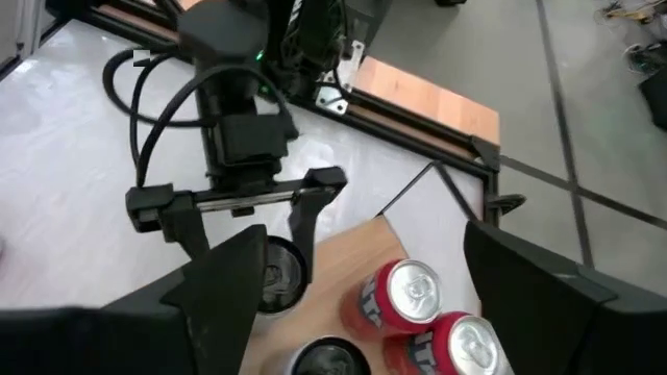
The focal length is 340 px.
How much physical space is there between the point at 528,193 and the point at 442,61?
3.270 feet

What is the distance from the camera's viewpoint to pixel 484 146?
0.617 m

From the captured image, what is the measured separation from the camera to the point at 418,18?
2.388 metres

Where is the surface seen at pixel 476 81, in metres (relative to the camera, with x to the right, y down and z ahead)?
(0.943, -0.696, 2.209)

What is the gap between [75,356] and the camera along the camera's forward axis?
0.115 feet

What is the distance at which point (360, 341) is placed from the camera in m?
0.375

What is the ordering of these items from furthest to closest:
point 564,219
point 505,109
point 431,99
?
point 505,109, point 564,219, point 431,99

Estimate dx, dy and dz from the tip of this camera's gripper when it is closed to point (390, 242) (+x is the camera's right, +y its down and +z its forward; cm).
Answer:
(6.4, 5.2, 33.2)

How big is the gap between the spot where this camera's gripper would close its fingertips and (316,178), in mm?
200

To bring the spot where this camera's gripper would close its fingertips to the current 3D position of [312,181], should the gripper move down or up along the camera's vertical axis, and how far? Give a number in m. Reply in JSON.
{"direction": "up", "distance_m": 0.024}

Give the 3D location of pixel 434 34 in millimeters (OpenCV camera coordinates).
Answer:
(702, -1063, 2341)

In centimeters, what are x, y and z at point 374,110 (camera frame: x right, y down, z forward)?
(7.4, -13.6, 60.0)

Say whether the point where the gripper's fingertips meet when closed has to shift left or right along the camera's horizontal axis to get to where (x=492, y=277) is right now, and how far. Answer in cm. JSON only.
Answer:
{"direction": "right", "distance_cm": 3.4}

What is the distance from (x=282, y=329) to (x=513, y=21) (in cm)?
324.0

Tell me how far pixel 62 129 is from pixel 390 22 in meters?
2.226

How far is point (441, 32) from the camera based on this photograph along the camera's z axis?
2.380 meters

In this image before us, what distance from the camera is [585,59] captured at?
2793mm

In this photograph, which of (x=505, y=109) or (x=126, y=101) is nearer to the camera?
(x=126, y=101)

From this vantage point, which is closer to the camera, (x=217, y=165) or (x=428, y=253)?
(x=217, y=165)

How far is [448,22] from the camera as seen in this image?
2.476m

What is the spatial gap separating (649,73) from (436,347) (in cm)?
398.4

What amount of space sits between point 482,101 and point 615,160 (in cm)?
100.6

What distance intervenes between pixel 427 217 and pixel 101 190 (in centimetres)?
45.2

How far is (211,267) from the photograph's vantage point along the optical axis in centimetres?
7.3

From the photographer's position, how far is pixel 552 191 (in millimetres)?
1906

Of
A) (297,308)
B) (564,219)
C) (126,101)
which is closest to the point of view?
(297,308)
